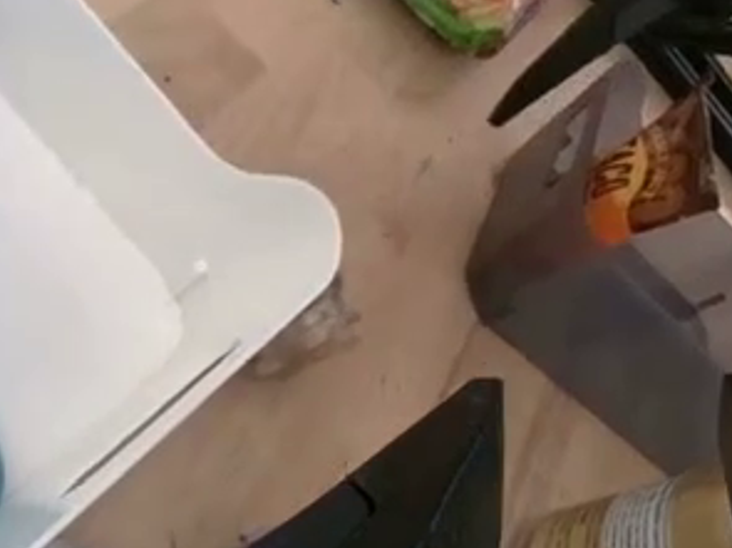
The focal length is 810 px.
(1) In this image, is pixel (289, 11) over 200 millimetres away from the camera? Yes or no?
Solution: yes
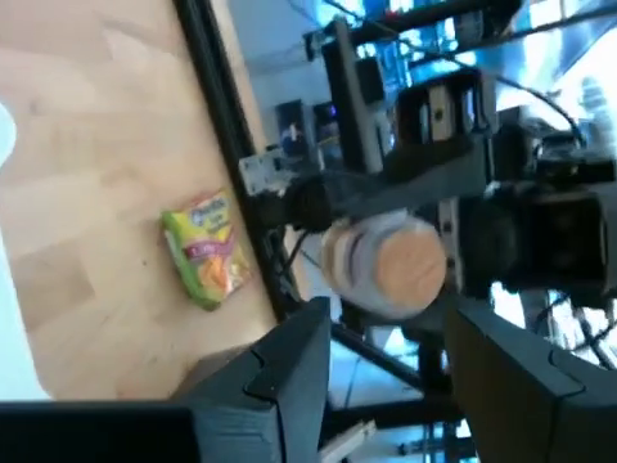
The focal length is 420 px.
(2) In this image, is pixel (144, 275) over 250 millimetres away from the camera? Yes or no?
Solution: yes
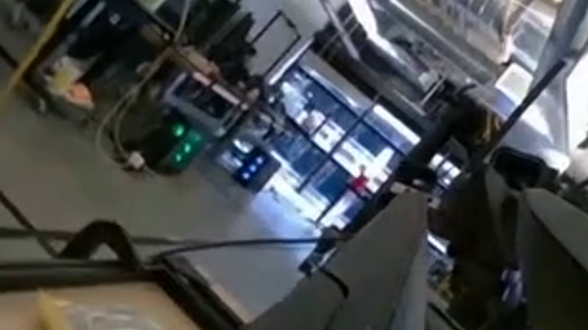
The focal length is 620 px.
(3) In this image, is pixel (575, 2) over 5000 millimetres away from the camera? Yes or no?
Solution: no
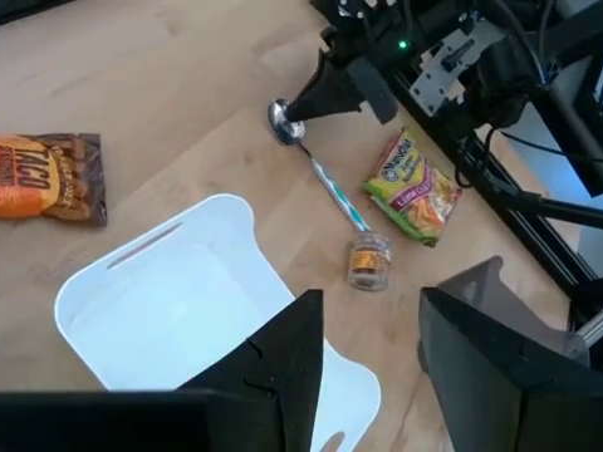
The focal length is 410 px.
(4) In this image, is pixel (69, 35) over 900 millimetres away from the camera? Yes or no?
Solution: no
